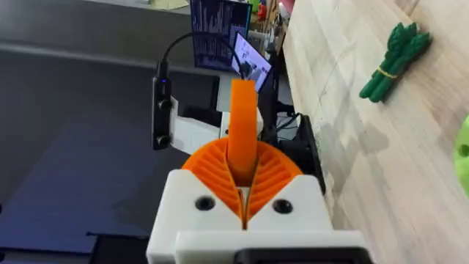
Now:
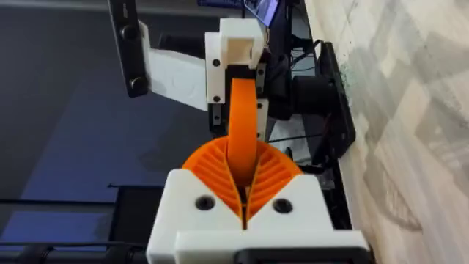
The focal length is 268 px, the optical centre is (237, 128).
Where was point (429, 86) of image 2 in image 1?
[368, 157]
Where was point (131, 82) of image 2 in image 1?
[158, 139]
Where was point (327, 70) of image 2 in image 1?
[305, 137]
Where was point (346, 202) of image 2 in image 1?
hidden
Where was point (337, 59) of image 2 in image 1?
[312, 128]
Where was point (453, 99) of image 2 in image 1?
[380, 167]
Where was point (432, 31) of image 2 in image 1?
[368, 122]
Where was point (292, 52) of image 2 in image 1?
[278, 118]
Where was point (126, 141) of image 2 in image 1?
[110, 187]
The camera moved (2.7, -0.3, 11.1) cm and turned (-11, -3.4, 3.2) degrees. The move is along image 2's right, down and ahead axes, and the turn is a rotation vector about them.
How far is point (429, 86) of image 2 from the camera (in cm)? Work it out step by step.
In image 1: (368, 157)
Lens distortion: small
Corrected for the turn = (368, 157) rotated by (11, 3.4, -3.2) degrees = (388, 97)
Disparity in x = 388 − 429 = -41 px
Pixels from centre = 388 − 237 = 151 px
Depth = (focal length × move right − pixels from centre × move ahead) / disparity = (268 × 2.7 − 151 × 11.1) / (-41) = (723.6 − 1676.1) / (-41) = -952.5 / (-41) = 23.2 cm
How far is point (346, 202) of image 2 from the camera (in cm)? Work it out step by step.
In image 1: hidden, so can't triangulate
Depth ≈ 38.5 cm
